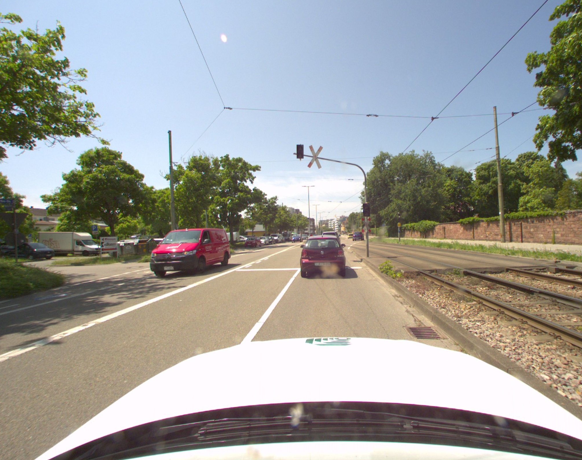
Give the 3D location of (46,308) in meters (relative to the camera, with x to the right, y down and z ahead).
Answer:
(-5.74, 1.84, 7.44)

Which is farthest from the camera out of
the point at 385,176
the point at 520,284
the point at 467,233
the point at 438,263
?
the point at 385,176

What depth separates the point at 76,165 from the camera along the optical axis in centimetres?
2803

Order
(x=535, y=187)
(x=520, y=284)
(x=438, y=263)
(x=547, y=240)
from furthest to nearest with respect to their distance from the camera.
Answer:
(x=535, y=187) > (x=547, y=240) > (x=438, y=263) > (x=520, y=284)

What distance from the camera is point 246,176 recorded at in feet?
135

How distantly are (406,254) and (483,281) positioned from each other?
8.70 m

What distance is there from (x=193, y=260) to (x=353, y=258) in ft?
29.3

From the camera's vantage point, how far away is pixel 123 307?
6.67 meters

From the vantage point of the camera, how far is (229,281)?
9306mm

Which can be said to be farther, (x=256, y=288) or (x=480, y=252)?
(x=480, y=252)

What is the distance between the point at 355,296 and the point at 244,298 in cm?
268

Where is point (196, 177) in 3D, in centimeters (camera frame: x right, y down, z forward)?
(-836, -470, 2665)

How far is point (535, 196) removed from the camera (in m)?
62.4

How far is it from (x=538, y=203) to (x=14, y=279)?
8359 cm

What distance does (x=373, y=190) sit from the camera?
56.1 meters

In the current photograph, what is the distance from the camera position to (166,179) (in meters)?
28.2

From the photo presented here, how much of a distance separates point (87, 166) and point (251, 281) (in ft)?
79.6

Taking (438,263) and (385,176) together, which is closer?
(438,263)

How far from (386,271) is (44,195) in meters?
27.2

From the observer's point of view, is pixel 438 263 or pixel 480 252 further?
pixel 480 252

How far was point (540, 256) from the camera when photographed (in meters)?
10.3

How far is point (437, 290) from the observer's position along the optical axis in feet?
22.3

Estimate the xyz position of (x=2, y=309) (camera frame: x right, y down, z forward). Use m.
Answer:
(-6.96, 1.93, 7.78)
